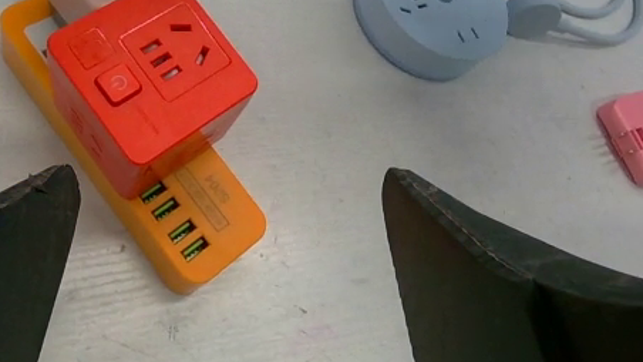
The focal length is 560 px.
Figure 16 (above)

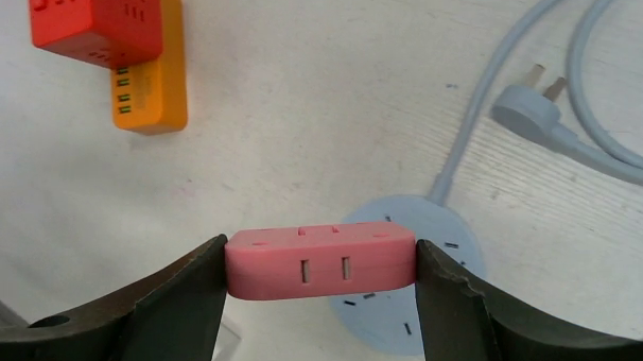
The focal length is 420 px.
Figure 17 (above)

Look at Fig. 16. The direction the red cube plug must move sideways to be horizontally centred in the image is right.
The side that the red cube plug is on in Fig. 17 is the left.
